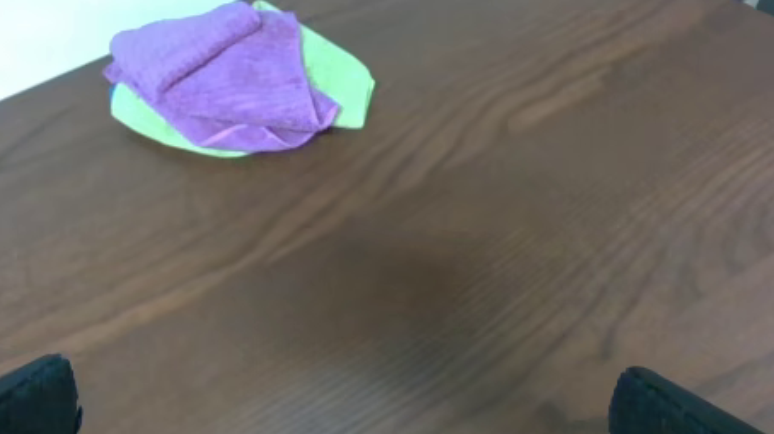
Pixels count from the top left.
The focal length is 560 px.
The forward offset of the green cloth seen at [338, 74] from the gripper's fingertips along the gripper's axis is 41.8cm.
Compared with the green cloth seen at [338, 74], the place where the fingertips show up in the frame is lower.
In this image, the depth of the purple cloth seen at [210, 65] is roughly 45.3cm.
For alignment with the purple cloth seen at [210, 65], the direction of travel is left.
